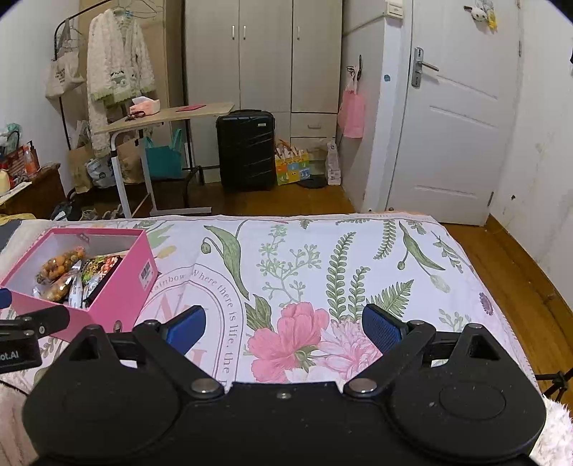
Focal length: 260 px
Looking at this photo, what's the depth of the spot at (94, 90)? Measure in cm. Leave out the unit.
96.6
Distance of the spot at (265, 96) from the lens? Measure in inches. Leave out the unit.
63.2
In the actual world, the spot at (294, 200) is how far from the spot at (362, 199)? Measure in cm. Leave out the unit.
43.7
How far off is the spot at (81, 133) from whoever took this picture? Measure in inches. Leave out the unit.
54.3
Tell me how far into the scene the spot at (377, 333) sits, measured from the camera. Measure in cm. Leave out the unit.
11.3
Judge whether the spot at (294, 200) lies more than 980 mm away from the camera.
yes
